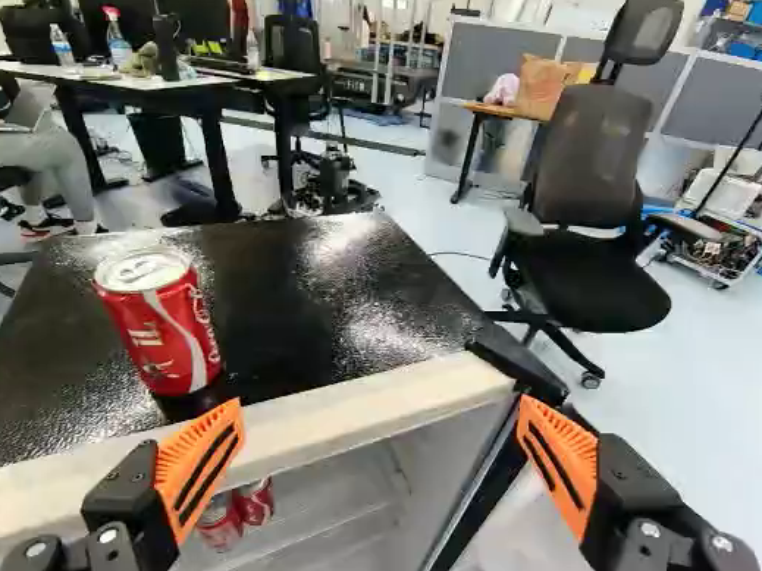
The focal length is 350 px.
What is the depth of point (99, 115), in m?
4.064
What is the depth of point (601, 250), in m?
1.387
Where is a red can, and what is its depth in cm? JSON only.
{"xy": [150, 288], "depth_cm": 21.5}
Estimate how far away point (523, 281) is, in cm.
128.5
